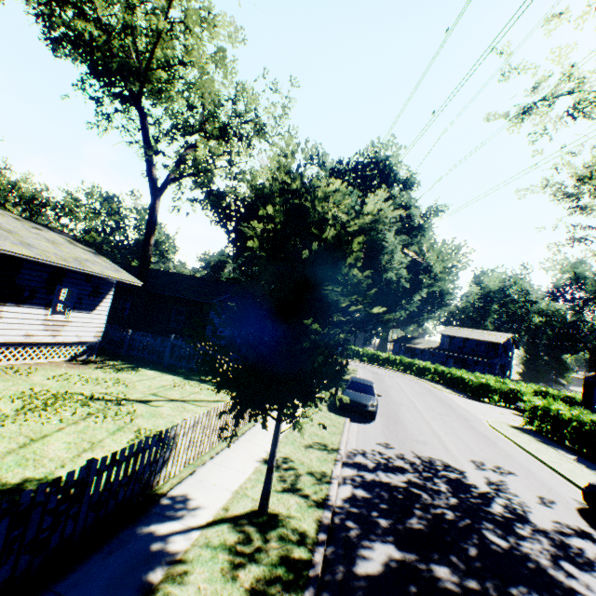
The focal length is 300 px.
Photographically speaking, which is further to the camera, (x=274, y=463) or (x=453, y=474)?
(x=453, y=474)

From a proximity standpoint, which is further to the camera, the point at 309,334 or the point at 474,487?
the point at 474,487

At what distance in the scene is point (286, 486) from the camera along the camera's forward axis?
7.16m

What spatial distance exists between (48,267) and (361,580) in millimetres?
15736

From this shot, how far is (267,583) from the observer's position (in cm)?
442

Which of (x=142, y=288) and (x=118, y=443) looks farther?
(x=142, y=288)

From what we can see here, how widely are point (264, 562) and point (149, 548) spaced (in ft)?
5.91

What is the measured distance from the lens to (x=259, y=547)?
509 centimetres

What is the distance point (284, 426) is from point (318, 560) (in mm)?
6385

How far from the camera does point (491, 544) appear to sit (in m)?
6.66

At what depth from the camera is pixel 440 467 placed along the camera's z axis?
10.6m

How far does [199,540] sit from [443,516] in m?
5.97

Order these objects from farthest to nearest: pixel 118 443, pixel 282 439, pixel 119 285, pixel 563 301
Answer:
pixel 563 301 > pixel 119 285 > pixel 282 439 > pixel 118 443

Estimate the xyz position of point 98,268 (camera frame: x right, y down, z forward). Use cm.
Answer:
(-985, -145, 1469)

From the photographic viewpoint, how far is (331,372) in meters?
5.32

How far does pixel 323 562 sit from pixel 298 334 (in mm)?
3970

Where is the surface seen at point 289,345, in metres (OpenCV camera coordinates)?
(-0.15, 0.81, 5.05)

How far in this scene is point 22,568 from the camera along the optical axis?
3.75 metres

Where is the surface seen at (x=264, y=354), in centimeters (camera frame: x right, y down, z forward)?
(-62, 103, 547)

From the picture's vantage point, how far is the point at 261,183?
2667cm

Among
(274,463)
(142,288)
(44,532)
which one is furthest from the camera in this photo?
(142,288)

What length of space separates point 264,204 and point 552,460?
2826cm

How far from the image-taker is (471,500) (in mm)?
8555
